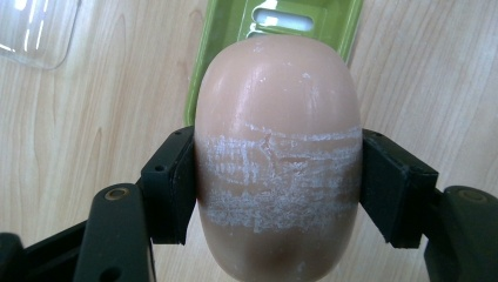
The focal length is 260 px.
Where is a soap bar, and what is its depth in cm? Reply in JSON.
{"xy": [277, 135], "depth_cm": 6.5}
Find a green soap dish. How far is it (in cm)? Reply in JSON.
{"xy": [322, 20], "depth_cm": 16.7}
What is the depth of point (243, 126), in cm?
6.6
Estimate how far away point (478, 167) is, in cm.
17.2
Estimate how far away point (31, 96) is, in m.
0.230
